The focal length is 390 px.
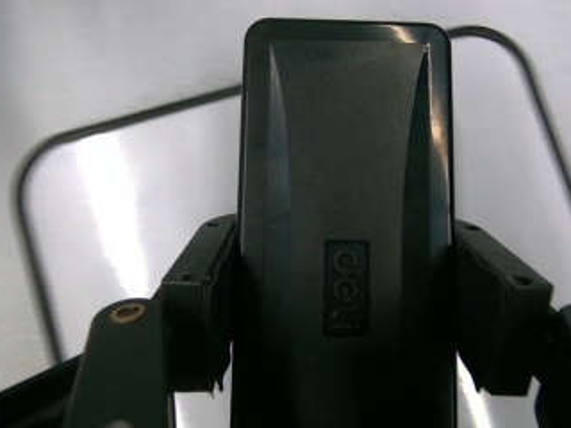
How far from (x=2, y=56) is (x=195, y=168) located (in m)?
0.07

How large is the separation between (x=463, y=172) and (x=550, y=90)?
45 mm

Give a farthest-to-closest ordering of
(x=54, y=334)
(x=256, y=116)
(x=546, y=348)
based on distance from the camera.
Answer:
(x=54, y=334), (x=256, y=116), (x=546, y=348)

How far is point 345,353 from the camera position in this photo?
0.244 feet

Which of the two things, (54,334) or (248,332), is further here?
(54,334)

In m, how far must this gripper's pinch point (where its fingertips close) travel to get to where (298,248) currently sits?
0.04

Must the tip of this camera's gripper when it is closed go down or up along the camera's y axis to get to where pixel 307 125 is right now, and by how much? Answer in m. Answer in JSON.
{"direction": "up", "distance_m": 0.025}

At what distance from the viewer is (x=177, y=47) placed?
0.12 meters

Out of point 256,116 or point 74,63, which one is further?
point 74,63

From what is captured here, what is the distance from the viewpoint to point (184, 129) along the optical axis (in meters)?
0.12

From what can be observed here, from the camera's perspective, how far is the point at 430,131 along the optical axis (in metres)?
0.08

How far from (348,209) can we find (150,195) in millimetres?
65

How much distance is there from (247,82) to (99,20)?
7.4 cm

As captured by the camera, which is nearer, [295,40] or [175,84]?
[295,40]

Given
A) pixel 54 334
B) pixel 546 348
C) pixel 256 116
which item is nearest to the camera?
pixel 546 348

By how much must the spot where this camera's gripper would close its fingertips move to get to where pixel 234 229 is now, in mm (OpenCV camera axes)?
(-23, -3, -26)

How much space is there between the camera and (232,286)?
0.08 meters

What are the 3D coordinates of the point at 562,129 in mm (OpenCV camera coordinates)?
(92, -28, 125)

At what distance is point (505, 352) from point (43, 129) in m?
0.13

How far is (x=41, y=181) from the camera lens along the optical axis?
11.6 cm

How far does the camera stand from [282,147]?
80mm

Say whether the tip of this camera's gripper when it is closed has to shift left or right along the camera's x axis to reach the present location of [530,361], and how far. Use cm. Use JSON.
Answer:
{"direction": "right", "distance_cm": 2.8}

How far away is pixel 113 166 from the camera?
0.12m

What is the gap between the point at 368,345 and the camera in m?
0.07

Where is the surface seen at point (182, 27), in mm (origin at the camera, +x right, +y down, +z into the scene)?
(-33, -60, 125)

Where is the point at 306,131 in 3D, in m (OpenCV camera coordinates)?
(0.004, -0.017, 0.080)

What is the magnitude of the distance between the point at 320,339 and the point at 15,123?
113mm
